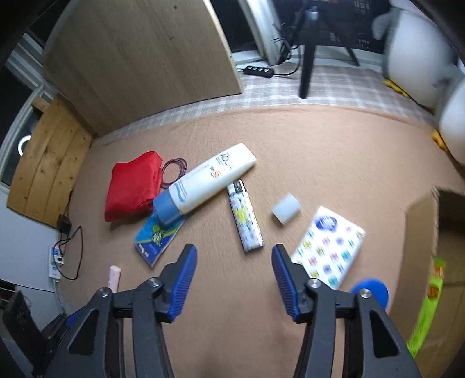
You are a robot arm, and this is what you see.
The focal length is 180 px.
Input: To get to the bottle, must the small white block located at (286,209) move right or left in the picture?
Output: left
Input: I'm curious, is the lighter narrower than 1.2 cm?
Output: no
